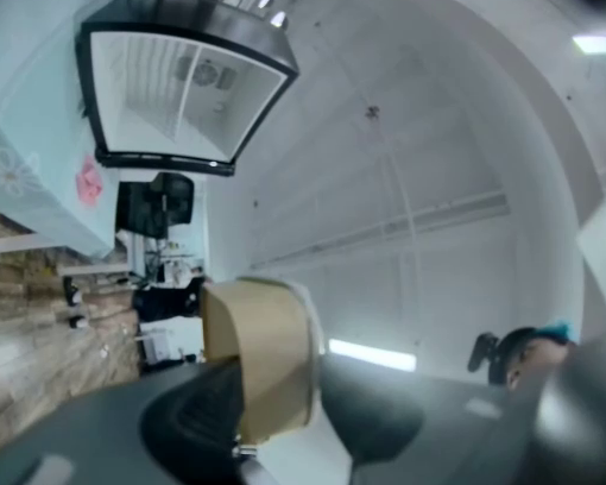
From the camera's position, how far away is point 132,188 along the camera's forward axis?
75.8 centimetres

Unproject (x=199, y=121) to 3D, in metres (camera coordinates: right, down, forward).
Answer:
(-0.370, -0.467, 0.552)

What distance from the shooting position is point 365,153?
8.439ft

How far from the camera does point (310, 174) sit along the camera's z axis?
3.413 m

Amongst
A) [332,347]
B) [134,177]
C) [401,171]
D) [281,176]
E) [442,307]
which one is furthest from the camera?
[281,176]

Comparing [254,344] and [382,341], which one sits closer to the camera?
[254,344]

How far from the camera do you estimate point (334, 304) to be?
115.14 inches

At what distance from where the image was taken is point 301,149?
11.618 feet

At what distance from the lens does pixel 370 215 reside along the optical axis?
2.570 m

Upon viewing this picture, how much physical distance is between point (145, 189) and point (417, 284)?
8.981ft

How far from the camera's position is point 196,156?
534 millimetres

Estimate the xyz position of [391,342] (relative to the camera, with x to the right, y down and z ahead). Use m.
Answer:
(1.261, 1.340, 2.142)

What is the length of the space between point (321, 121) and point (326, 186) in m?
1.257

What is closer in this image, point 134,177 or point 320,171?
point 134,177

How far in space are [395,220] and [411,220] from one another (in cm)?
25.9

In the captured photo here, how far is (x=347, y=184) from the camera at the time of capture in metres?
2.845

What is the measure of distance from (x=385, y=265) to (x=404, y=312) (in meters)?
0.660

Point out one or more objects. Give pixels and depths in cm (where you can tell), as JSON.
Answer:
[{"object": "container", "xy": [262, 350], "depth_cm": 7.6}, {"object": "mini fridge", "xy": [185, 95]}]
